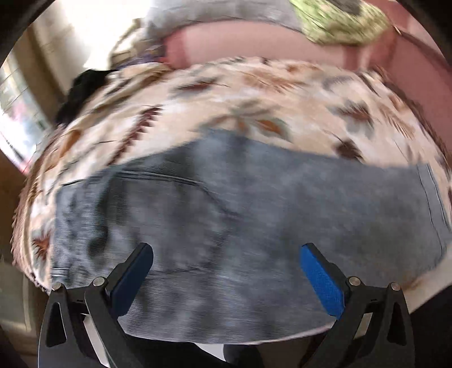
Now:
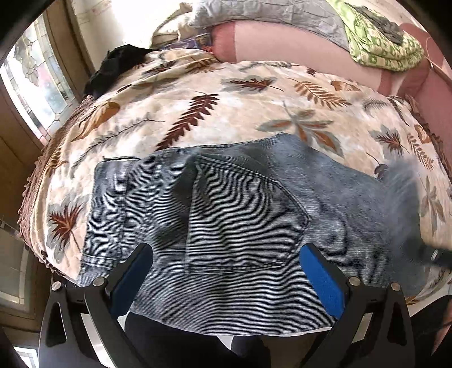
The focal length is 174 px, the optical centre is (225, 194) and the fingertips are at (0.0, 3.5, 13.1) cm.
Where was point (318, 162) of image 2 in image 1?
[251, 152]
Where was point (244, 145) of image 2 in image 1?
[168, 151]
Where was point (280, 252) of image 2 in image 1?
[199, 255]
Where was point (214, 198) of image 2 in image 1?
[133, 208]
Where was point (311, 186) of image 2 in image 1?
[237, 180]
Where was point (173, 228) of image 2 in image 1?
[101, 238]
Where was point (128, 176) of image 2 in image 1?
[74, 198]
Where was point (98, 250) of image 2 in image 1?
[59, 262]
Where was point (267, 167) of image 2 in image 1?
[189, 168]
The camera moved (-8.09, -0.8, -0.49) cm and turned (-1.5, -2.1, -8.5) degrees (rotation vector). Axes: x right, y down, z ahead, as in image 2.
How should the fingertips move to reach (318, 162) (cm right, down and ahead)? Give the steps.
Same point in image 1: (251, 152)
Lens distortion: too large to triangulate
Depth ≈ 21.3 cm
Right of the camera ≈ 12.9 cm
Down from the camera ≈ -4.4 cm
From the fingertips = (right, down, depth) - fingertips = (12.9, -4.4, 21.3) - (0.0, 3.5, 13.1) = (12.9, -7.9, 8.2) cm
Would the fingertips close on that exact spot? no
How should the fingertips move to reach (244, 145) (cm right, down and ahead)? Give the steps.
Same point in image 1: (168, 151)
Lens distortion: small
Without the rotation = (168, 151) rotated by (1.5, 2.1, 8.5) degrees = (182, 139)
Disparity in x = 182 - 244 = -62 px
Pixels from centre = 182 - 225 = -43 px
Depth = (focal length × move right - pixels from centre × move ahead) / disparity = (174 × (-8.09) - (-43) × (-0.49)) / (-62) = (-1407.66 - 21.07) / (-62) = -1428.73 / (-62) = 23.0 cm
Right of the camera ≈ 2.6 cm
Down from the camera ≈ -6.8 cm
From the fingertips = (right, down, depth) - fingertips = (2.6, -6.8, 23.0) - (0.0, 3.5, 13.1) = (2.6, -10.3, 9.9) cm
Would the fingertips close on that exact spot? no
